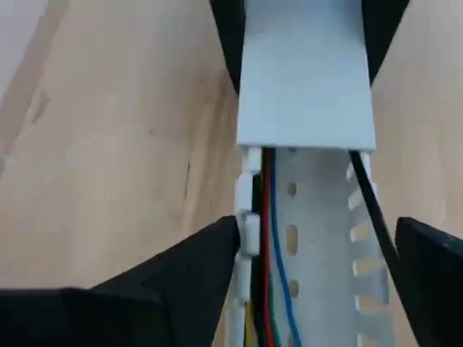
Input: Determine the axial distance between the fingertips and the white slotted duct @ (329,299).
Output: 0.008 meters.
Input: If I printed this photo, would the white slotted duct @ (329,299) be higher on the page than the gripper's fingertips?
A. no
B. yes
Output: A
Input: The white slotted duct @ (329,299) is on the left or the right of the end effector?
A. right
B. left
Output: A
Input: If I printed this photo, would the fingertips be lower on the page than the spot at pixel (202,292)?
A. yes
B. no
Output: B
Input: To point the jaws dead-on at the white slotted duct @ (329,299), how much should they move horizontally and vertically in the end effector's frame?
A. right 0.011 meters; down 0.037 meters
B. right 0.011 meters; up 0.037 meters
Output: A
